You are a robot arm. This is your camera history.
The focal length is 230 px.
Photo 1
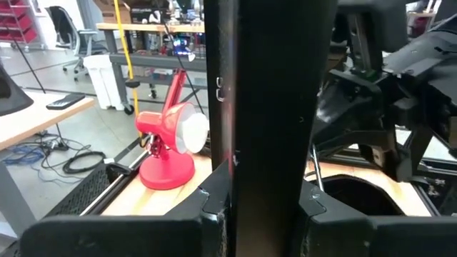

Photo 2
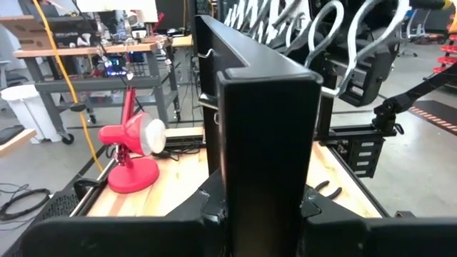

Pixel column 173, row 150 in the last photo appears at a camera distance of 0.733 meters.
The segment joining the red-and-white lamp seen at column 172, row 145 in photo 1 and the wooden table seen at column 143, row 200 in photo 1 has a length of 0.146 meters.
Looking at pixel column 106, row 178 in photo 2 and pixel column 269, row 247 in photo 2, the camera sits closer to pixel column 269, row 247 in photo 2.
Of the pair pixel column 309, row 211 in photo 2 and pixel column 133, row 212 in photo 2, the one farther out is pixel column 133, row 212 in photo 2.
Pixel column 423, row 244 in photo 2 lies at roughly 0.036 meters from the camera.
